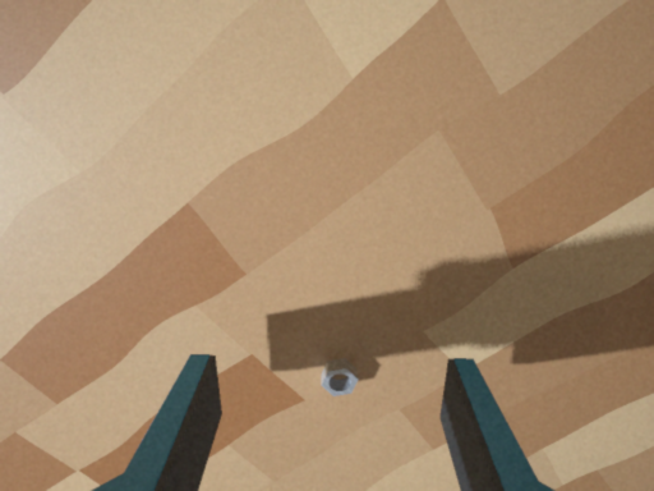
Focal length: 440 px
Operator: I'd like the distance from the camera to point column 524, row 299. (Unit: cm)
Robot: 12.9 centimetres
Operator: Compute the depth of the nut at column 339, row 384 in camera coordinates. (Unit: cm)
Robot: 13.6 centimetres
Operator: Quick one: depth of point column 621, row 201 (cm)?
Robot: 11.7 centimetres
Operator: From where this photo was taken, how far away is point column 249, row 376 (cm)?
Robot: 13.6 centimetres
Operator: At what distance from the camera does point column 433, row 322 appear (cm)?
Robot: 13.1 centimetres
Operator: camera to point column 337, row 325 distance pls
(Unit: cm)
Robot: 13.0 centimetres
